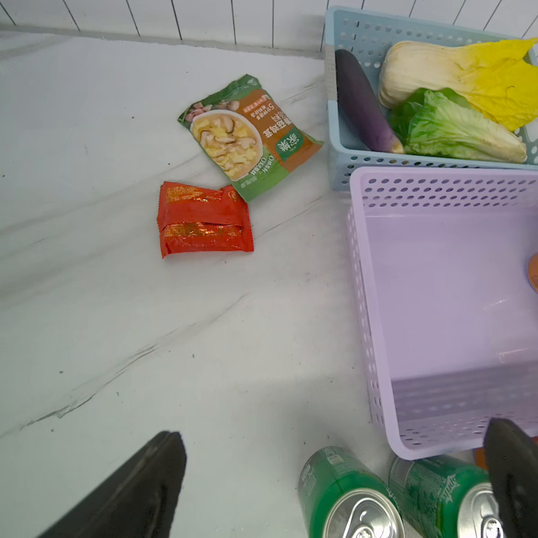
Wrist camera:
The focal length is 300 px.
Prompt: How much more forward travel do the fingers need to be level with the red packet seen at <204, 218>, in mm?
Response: Approximately 251 mm.

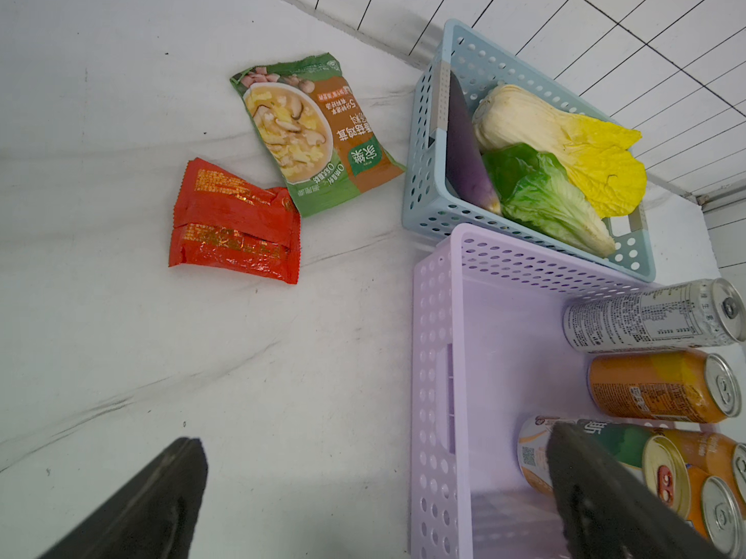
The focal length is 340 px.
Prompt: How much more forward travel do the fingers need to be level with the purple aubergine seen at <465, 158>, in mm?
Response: Approximately 286 mm.

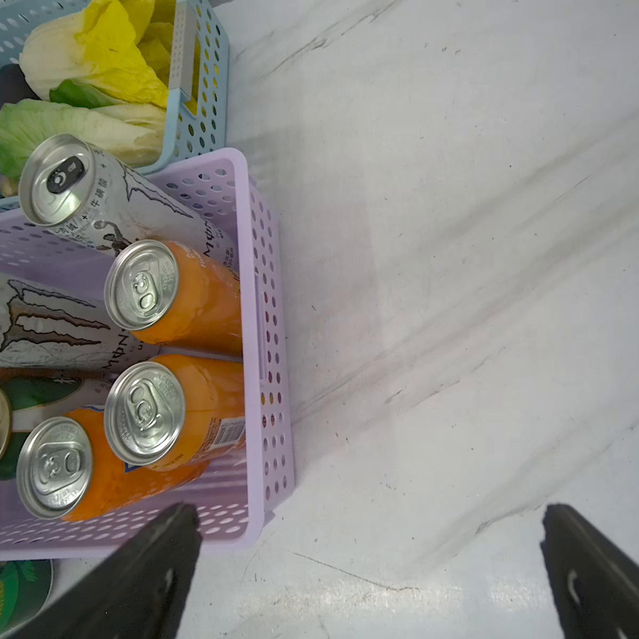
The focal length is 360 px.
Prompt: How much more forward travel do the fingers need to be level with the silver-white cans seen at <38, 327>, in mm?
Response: Approximately 144 mm.

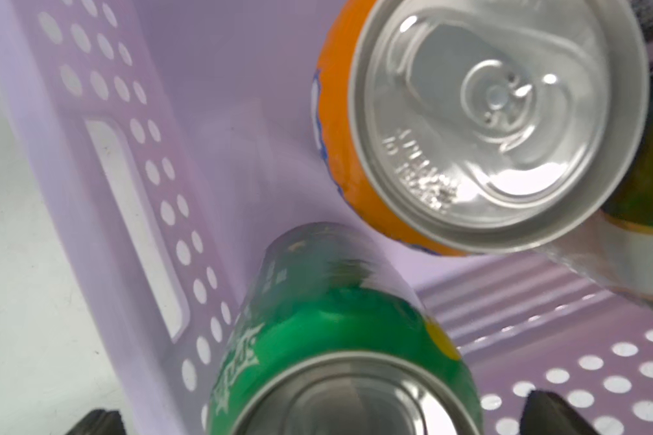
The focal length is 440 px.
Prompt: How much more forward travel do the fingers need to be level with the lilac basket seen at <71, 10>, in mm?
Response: Approximately 80 mm.

